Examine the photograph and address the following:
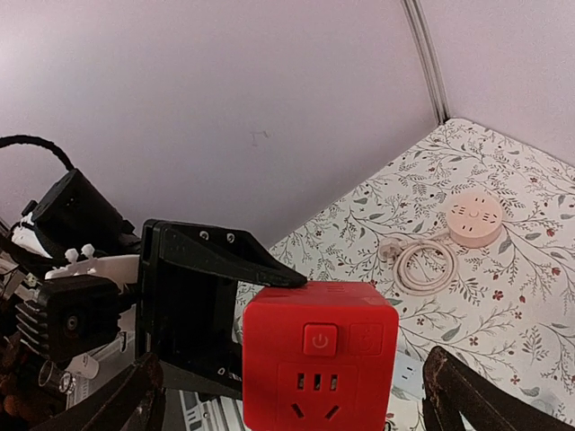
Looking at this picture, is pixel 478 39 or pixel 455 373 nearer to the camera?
pixel 455 373

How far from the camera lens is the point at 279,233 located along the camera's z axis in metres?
0.74

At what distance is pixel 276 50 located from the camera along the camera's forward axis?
1.732ft

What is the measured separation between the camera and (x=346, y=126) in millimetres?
661

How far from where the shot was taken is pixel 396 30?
580 millimetres

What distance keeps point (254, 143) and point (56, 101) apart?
1.345ft

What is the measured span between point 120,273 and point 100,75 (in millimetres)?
462

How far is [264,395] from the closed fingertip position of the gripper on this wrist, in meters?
0.03

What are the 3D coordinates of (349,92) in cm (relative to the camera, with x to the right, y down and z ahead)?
(13.3, -26.5, 62.4)

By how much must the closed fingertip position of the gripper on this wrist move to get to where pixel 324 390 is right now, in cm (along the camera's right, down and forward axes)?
(1.3, 1.5, 1.1)

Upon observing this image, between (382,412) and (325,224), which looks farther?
(325,224)

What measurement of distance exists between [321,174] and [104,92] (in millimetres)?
492

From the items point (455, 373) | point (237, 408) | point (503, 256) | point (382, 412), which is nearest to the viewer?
point (455, 373)

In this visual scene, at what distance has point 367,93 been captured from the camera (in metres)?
0.64

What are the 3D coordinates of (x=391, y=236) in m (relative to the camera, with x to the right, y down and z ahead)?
(0.186, 0.042, 0.537)

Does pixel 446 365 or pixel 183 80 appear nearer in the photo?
pixel 446 365

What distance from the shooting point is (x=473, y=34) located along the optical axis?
0.47 metres

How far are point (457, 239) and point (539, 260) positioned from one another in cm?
14.5

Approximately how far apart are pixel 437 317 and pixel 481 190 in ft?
0.88

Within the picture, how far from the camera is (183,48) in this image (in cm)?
47.0

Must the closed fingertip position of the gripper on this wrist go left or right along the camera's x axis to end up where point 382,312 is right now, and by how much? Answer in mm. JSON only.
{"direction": "right", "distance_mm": 33}

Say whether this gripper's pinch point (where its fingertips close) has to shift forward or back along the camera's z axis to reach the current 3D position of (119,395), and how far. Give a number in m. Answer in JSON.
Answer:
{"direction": "back", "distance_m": 0.028}

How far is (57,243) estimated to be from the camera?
180 mm

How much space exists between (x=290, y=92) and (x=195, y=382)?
1.806ft

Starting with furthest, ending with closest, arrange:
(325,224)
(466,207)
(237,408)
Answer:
(325,224) > (466,207) > (237,408)

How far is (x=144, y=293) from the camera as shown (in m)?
0.17

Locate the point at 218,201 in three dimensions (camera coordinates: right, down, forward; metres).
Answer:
(-0.150, -0.026, 0.642)
